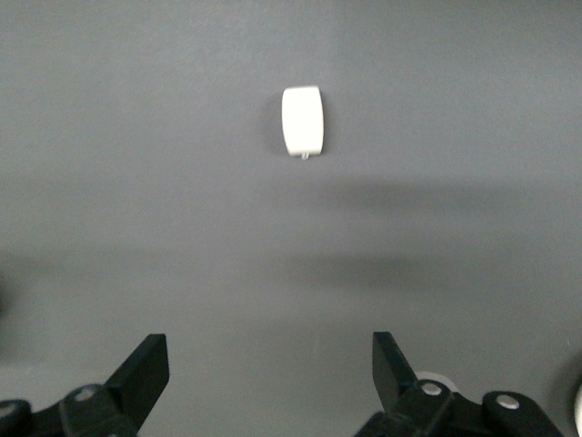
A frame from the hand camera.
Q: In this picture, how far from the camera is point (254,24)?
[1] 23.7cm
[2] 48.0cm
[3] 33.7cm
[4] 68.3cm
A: 3
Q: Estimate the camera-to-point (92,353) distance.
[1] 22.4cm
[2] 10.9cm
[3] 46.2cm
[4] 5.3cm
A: 3
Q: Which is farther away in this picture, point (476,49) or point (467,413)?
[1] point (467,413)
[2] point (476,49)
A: 2
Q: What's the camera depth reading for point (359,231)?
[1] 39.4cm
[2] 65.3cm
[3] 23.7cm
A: 1
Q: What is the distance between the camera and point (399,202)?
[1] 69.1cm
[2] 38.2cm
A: 2
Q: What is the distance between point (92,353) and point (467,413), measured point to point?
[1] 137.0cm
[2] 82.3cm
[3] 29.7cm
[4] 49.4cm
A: 4
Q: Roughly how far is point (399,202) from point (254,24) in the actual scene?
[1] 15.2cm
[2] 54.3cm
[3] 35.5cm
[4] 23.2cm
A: 4
